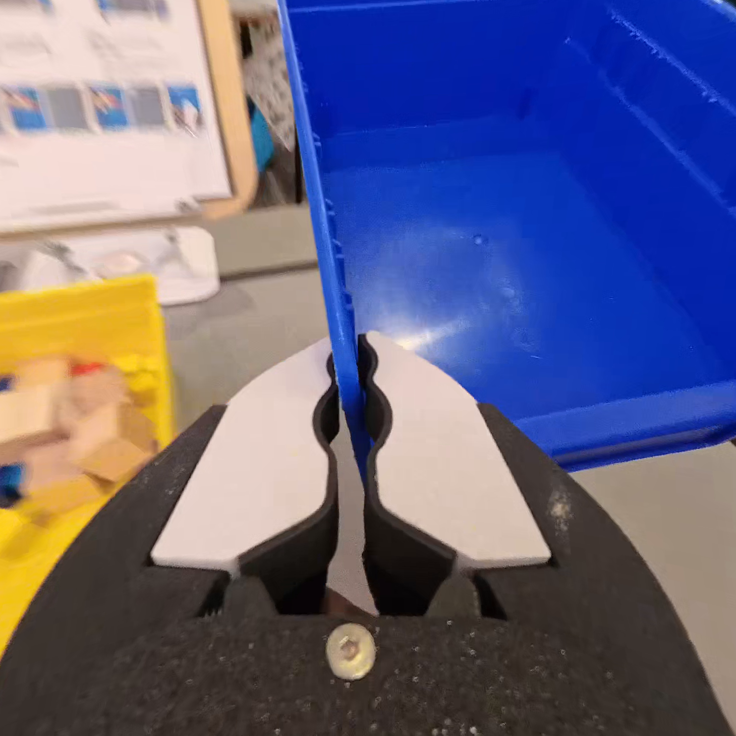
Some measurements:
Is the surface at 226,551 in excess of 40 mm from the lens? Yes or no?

yes

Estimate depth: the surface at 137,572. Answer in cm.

6.0 cm

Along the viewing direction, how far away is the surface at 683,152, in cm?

22.2 cm

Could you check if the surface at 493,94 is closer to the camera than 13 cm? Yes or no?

no

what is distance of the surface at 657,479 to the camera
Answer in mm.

375 mm

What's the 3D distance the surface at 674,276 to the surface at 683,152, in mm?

65 mm

